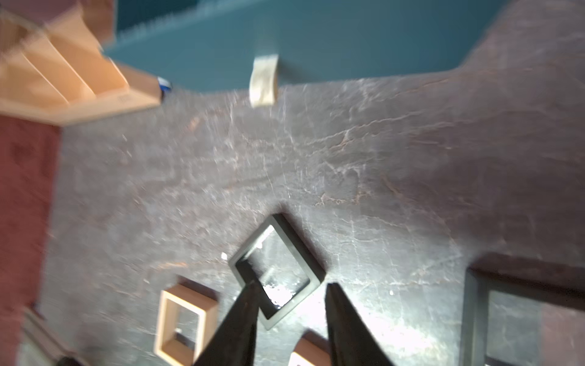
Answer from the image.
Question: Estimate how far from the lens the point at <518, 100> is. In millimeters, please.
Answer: 139 mm

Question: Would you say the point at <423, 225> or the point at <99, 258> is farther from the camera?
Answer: the point at <99, 258>

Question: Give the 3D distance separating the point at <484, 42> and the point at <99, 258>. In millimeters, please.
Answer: 542 mm

